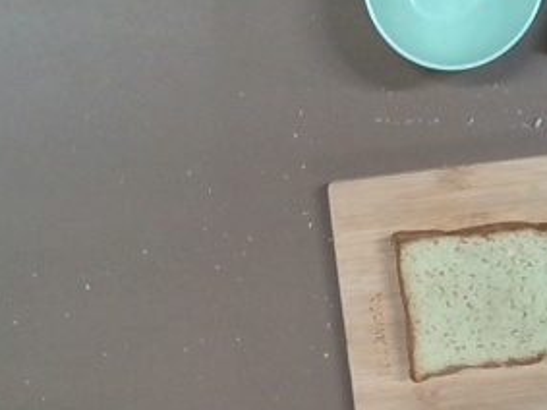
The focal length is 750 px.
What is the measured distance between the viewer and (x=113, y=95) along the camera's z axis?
58.2 centimetres

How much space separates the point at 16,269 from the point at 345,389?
279mm

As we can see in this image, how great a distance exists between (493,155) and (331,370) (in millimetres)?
211

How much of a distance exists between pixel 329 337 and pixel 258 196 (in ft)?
0.411

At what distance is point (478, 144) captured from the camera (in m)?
0.562

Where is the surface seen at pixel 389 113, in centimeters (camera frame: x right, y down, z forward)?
(8.7, -6.7, 56.5)

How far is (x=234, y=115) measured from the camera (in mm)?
576

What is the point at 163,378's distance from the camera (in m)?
0.607

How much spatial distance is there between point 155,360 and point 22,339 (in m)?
0.110

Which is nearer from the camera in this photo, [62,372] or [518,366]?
[518,366]

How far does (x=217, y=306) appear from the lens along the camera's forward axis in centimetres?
59.6

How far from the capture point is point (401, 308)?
22.39 inches

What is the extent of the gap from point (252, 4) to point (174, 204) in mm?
158

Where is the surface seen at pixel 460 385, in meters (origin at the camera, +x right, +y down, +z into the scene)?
(0.148, 0.143, 0.572)

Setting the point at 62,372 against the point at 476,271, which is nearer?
the point at 476,271

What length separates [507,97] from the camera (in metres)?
0.556

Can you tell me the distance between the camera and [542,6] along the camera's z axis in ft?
1.799

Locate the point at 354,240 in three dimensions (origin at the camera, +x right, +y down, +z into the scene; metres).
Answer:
(0.062, 0.028, 0.565)

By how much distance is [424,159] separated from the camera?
567mm

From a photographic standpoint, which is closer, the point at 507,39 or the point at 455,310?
the point at 507,39

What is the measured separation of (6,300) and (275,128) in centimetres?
25.6

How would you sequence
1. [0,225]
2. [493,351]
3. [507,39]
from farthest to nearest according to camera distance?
[0,225] → [493,351] → [507,39]

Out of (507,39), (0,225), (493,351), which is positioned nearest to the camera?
(507,39)
